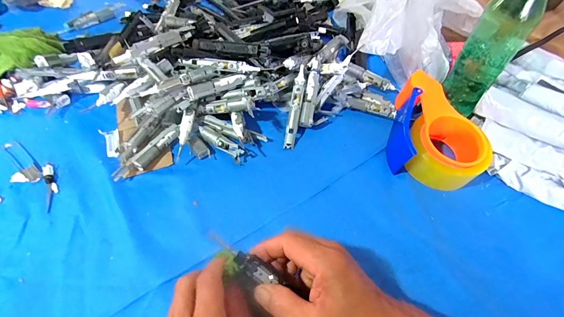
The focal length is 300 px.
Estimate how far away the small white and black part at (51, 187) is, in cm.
38.6
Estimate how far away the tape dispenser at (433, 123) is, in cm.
41.4
